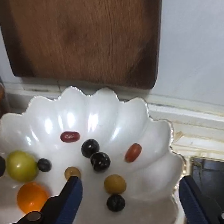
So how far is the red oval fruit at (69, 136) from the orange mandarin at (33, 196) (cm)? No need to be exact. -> Approx. 12 cm.
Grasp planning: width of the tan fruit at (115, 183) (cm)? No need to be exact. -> Approx. 3 cm.
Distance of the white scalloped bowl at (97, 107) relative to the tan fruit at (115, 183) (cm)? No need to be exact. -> Approx. 13 cm.
